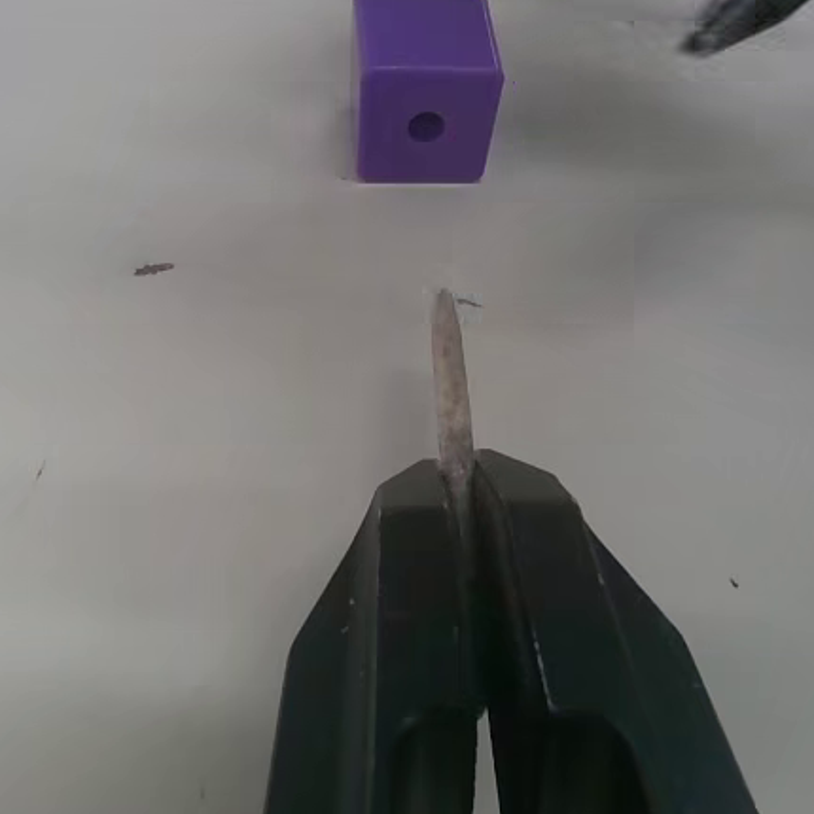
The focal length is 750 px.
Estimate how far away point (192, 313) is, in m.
0.14
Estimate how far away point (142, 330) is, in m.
0.14
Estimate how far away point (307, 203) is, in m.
0.16
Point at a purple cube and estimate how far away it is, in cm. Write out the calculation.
Pixel: (426, 78)
Edges: (356, 84), (502, 84)
Apparent size = 502 - 356 = 146 px
True size ~ 2.9 cm
Distance = focal length * true size / apparent size = 750 * 2.9 / 146 = 14.9 cm
